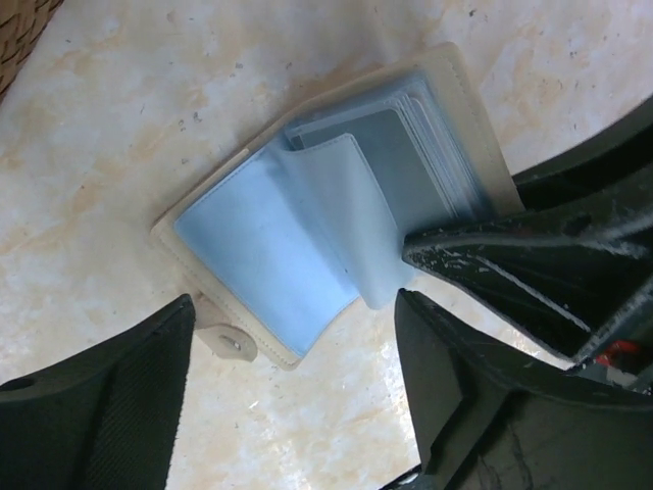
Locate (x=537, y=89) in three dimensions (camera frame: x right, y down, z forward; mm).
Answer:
(117, -87, 251)

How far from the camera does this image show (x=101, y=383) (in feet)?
0.244

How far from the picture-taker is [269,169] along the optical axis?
7.96 inches

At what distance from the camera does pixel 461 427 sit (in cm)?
9.6

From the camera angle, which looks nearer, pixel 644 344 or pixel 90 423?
pixel 90 423

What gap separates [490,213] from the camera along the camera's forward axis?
0.176 meters

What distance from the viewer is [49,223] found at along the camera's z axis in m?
0.174

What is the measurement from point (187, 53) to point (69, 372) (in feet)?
0.462

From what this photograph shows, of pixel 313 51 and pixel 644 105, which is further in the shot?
pixel 313 51

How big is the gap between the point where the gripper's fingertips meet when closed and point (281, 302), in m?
0.078

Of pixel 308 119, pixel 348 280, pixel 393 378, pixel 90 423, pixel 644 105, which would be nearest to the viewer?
pixel 90 423

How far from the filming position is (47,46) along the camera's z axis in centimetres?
15.6

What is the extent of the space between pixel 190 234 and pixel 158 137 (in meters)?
0.044

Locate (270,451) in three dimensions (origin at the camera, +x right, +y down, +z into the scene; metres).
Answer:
(-0.033, 0.120, 0.254)

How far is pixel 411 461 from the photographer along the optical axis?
0.305 m

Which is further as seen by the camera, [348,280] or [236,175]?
[348,280]

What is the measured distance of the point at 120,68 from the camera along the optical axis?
0.551 ft

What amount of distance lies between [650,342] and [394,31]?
16.3cm

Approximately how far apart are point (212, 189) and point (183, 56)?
0.055 m

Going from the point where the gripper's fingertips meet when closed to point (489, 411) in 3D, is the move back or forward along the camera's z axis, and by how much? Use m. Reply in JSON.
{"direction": "back", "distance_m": 0.066}

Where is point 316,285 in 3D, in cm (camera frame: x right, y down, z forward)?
(-0.5, 2.1, 23.1)

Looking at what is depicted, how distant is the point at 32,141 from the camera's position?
6.41 inches

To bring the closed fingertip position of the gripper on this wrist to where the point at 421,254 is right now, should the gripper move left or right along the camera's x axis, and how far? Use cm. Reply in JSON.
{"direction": "right", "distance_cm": 5.0}

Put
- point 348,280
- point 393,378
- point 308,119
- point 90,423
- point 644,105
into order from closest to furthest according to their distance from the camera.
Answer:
point 90,423 → point 644,105 → point 308,119 → point 348,280 → point 393,378

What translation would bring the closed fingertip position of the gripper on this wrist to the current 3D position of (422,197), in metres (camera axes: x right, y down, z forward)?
(0.048, -0.039, 0.033)

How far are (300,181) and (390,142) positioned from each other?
4.9 cm

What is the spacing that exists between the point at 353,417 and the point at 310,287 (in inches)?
3.80
